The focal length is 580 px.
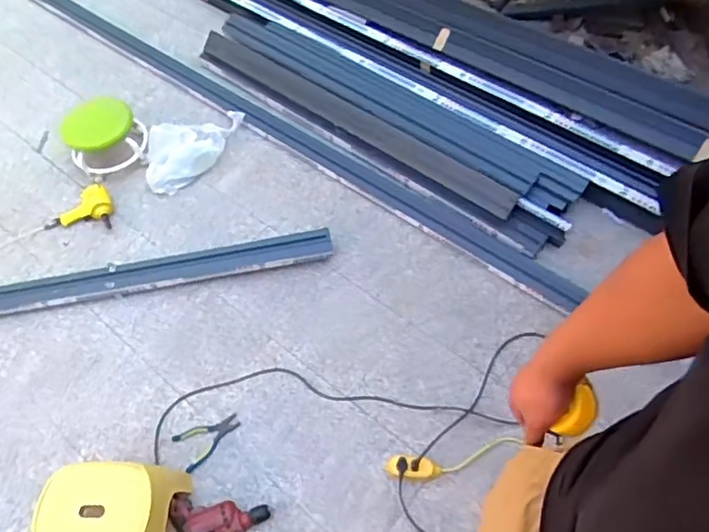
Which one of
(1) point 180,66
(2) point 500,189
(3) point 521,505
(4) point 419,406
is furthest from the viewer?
(1) point 180,66

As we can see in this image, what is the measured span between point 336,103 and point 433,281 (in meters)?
0.829

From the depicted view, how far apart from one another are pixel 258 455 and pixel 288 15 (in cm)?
204.5

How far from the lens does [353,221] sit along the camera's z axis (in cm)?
195.8

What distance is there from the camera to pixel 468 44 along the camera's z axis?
2.448m

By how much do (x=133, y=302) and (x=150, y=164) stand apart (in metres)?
0.611

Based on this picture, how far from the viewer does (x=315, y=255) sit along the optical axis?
5.958 feet

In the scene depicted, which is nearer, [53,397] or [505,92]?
[53,397]

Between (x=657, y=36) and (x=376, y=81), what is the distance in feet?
4.027

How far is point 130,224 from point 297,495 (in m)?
1.128

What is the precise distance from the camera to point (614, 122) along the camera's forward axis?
2.105 m

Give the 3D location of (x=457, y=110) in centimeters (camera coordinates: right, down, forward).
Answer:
(36.9, -56.0, 210.5)

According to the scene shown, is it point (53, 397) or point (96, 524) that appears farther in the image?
point (53, 397)

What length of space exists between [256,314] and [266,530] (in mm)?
618

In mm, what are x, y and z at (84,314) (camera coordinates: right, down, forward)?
(-868, 157, 1814)

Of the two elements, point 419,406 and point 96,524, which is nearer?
point 96,524

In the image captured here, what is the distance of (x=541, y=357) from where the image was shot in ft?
2.122

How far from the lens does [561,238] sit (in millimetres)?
1847

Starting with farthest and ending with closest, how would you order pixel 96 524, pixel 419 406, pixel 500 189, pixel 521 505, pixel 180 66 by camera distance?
pixel 180 66
pixel 500 189
pixel 419 406
pixel 96 524
pixel 521 505

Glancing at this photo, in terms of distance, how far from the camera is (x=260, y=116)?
2275 mm

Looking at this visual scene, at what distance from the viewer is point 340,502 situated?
146.5 centimetres

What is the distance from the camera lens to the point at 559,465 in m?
0.653

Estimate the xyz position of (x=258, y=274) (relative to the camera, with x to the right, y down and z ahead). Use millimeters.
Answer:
(-307, 28, 1828)
